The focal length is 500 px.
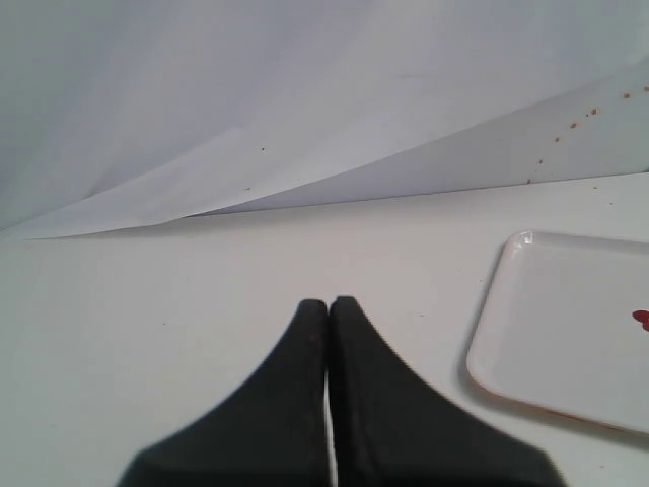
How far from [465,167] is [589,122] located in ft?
0.515

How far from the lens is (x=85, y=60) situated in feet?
2.025

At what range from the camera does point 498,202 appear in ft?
2.113

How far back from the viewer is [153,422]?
1.262ft

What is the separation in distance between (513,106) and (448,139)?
8.0 centimetres

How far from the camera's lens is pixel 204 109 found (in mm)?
628

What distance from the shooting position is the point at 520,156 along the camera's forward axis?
0.655 m

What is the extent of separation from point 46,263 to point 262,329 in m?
0.358

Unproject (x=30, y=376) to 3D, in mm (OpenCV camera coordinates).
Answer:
(-263, 141, 455)

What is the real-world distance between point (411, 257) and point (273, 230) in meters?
0.193

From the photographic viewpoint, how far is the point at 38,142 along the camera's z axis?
0.685 metres

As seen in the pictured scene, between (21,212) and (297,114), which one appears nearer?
(297,114)

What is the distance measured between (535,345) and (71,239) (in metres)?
0.612

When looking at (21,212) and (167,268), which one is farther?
(21,212)

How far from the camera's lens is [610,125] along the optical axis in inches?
24.89

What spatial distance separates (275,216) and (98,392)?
329mm

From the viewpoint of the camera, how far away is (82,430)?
1.269 feet

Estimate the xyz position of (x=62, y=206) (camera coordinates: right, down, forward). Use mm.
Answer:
(-377, -21, 729)

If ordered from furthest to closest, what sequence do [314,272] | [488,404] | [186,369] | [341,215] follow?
[341,215] > [314,272] > [186,369] > [488,404]

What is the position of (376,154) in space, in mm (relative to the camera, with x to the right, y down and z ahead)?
(67, -82, 617)

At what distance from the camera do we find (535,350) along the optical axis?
40.0 cm

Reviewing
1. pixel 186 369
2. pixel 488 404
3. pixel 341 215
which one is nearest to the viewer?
pixel 488 404
